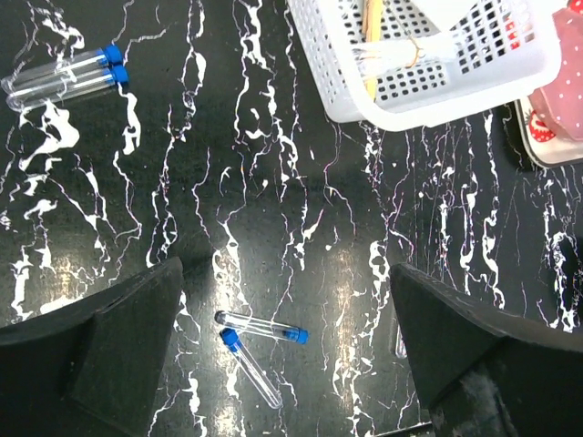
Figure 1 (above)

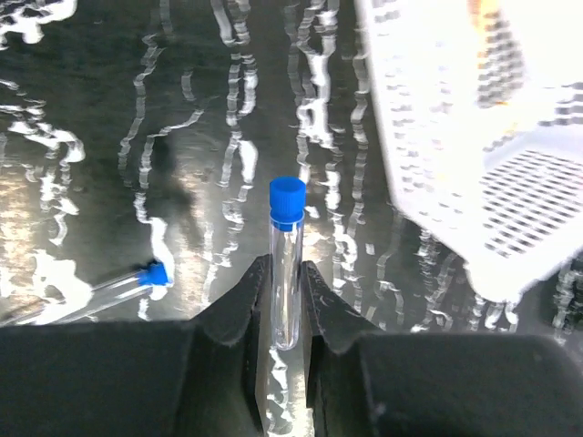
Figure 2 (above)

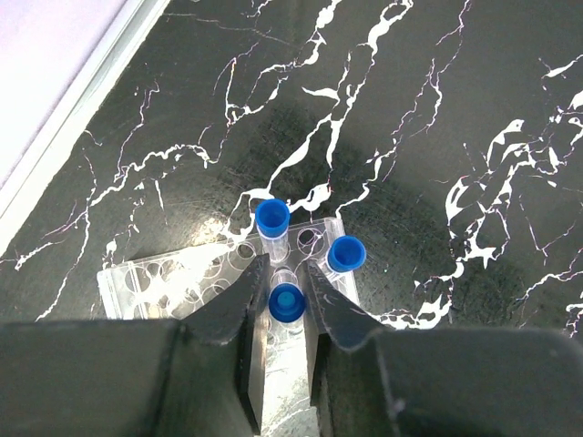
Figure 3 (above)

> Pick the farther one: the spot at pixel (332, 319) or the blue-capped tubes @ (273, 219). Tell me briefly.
The blue-capped tubes @ (273, 219).
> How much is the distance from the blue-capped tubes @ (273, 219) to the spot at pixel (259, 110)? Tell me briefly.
106 millimetres or so.
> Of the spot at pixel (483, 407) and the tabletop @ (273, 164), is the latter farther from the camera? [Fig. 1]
Yes
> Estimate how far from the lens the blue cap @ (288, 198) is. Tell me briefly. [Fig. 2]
118 millimetres.
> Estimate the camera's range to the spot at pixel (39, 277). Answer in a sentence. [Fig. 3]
It's roughly 218 millimetres from the lens.
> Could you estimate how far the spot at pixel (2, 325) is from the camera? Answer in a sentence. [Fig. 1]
It's 255 millimetres away.
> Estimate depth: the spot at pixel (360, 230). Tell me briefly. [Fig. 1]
Looks like 376 millimetres.
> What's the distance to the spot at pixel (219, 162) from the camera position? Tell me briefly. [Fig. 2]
Somewhere near 222 millimetres.
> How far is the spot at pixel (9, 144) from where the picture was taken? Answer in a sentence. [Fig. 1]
It's roughly 264 millimetres from the lens.
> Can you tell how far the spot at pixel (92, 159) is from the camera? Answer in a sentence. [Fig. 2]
The depth is 188 millimetres.
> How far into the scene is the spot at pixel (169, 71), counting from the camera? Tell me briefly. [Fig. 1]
Maybe 313 millimetres.
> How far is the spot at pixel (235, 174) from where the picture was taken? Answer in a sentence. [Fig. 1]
It's about 329 millimetres away.
